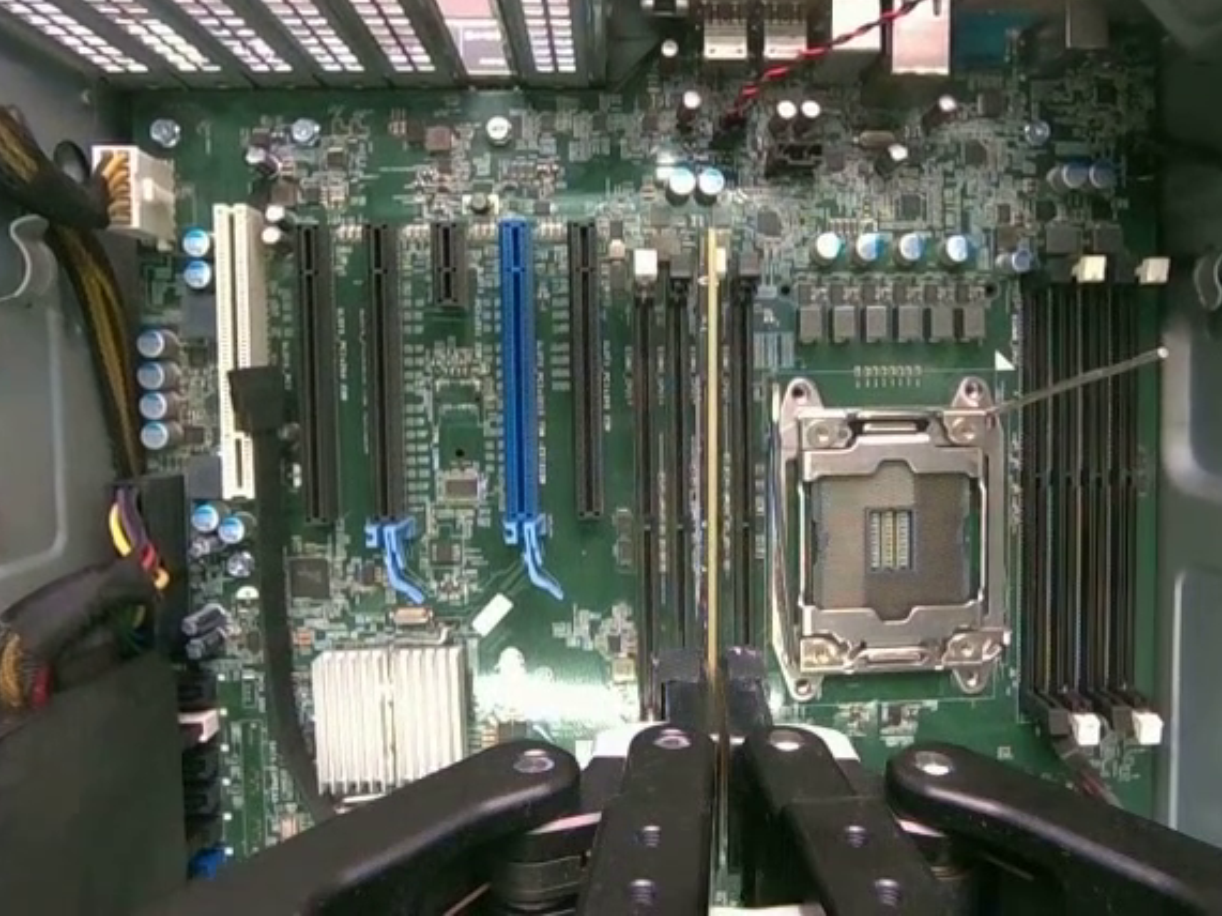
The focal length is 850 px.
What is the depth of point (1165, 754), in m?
0.275
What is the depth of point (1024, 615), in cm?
27.1
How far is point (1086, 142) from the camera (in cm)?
27.1
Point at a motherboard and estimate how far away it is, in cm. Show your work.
Location: (653, 360)
Edge pixels: (152, 458), (1154, 411)
Span in pixels = √((1154 - 152)² + (458 - 411)²) = 1003 px
Physical span ≈ 31.9 cm
Distance from the camera = focal length × physical span / span in pixels = 850 × 31.9 / 1003 = 27.0 cm
